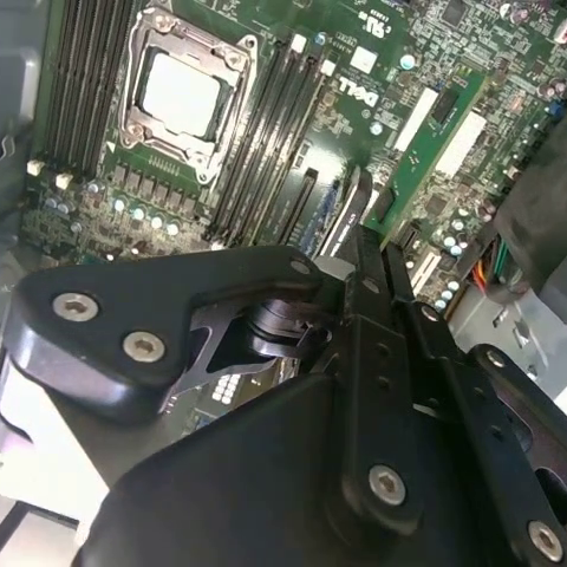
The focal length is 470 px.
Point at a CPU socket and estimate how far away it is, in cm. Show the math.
Pixel: (190, 82)
Opposite edges: (165, 153), (200, 30)
Size in the image = √((200 - 165)² + (153 - 30)²) = 128 px
Physical size ≈ 8.1 cm
Distance from the camera = focal length · physical size / size in the image = 470 · 8.1 / 128 = 29.7 cm
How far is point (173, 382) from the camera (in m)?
0.073
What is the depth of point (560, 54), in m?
0.276
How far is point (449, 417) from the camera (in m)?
0.092
